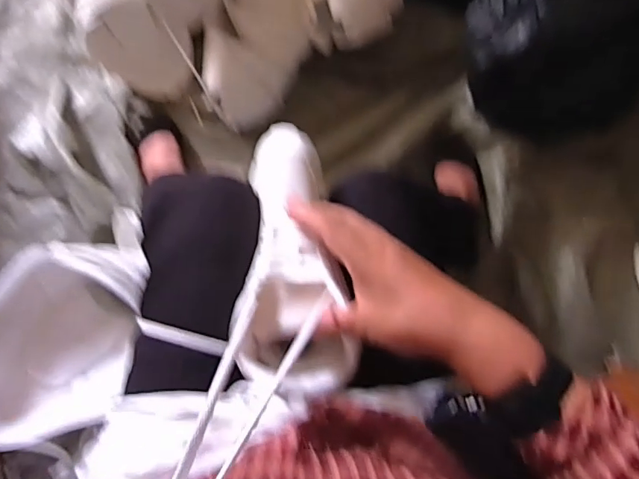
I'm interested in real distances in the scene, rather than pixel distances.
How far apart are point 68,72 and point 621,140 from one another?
1.056m

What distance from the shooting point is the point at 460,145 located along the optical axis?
963mm

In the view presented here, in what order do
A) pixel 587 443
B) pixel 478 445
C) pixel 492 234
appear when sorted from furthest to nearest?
pixel 492 234
pixel 478 445
pixel 587 443

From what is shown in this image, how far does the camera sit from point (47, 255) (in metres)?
0.570

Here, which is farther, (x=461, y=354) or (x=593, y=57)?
(x=593, y=57)

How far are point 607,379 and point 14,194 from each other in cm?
111.5

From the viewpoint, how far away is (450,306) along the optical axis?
0.365 metres

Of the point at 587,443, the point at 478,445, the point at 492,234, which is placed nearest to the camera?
the point at 587,443

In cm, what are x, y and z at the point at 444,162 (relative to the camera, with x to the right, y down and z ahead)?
(22.8, -14.1, 93.9)

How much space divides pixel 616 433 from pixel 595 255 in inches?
28.57

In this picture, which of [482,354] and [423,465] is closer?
[482,354]

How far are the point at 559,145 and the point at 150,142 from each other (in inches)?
30.39

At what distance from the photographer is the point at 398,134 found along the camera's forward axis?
96.4 cm

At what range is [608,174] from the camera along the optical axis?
0.967 m

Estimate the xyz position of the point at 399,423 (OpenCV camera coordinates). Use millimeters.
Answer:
(61, 141, 397)

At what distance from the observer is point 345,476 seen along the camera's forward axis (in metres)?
0.324

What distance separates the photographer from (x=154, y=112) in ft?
3.213

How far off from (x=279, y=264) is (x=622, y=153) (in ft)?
2.658

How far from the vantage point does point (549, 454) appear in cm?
33.3

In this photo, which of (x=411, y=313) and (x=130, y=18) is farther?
(x=130, y=18)

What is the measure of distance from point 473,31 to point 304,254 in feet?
1.860

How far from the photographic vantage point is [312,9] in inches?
34.65

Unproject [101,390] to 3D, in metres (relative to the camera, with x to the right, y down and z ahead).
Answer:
(-0.241, 0.167, 0.561)
